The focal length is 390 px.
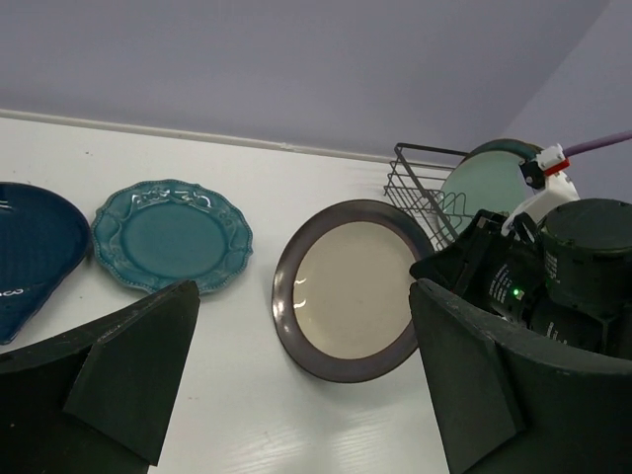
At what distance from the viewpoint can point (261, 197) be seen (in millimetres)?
648

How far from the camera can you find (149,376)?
0.108 meters

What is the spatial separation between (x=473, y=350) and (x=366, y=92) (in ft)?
2.474

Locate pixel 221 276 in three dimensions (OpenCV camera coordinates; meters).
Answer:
(-0.126, 0.043, 0.501)

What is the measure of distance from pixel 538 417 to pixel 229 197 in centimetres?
59.2

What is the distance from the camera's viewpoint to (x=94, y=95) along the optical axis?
2.032 ft

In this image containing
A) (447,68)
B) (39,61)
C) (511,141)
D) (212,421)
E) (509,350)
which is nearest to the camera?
(509,350)

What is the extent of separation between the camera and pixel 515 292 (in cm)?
30.5

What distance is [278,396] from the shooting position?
435 millimetres

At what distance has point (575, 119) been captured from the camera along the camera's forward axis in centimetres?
82.2

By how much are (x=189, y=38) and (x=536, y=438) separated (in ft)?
2.233

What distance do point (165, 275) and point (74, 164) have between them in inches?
9.07

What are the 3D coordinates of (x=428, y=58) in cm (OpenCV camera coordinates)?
(21.4, -35.9, 74.9)

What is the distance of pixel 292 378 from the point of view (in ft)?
1.496

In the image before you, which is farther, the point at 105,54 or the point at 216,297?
the point at 105,54

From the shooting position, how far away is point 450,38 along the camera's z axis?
72.9cm

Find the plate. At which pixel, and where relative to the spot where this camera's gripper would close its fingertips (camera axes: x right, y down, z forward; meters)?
[346,288], offset (0.040, 0.041, 0.329)

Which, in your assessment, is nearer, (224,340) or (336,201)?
(224,340)
